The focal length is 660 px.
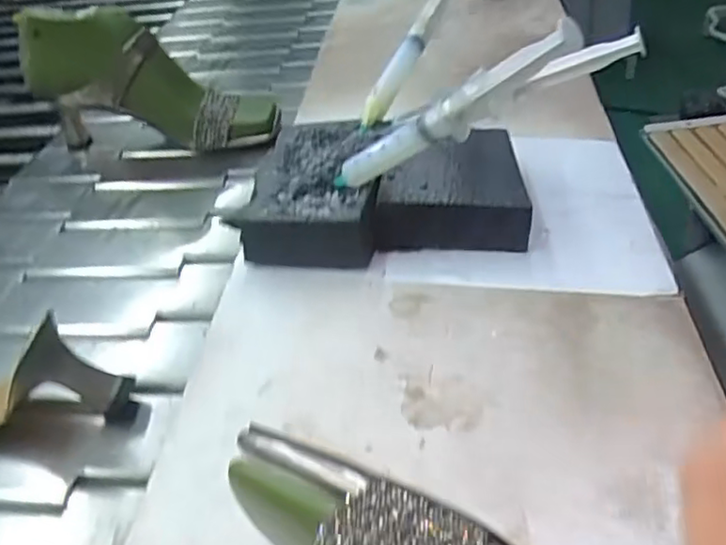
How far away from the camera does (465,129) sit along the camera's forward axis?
13.11 inches

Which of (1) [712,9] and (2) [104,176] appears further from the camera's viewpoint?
(1) [712,9]

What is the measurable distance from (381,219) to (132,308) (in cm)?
20.5

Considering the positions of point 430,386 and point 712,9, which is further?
point 712,9

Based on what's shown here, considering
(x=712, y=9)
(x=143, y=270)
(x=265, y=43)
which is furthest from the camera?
(x=712, y=9)

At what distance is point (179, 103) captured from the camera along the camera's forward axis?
2.024 ft

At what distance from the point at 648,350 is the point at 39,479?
0.324 m

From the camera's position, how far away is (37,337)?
364 mm

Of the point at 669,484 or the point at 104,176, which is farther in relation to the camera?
the point at 104,176

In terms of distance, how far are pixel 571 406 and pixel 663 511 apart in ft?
0.190

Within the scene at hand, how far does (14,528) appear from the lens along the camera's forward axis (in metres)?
0.337

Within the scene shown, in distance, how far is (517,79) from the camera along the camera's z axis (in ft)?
0.985

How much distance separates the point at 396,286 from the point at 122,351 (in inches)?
7.64

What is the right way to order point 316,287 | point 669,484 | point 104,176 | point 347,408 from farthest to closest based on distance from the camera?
point 104,176 > point 316,287 > point 347,408 > point 669,484

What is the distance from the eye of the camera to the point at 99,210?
58.2 centimetres

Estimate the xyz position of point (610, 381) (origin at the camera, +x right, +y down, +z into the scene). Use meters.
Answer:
(0.114, 0.051, 0.306)

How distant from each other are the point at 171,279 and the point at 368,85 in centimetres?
28.4

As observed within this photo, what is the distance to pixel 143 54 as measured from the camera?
612 millimetres

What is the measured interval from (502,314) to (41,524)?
10.17 inches

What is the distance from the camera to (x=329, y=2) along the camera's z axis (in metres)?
1.010

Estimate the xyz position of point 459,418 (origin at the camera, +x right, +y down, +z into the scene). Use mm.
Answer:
(43, 65, 295)

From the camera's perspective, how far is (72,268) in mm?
512

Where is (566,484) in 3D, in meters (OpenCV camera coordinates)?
(0.081, 0.084, 0.263)
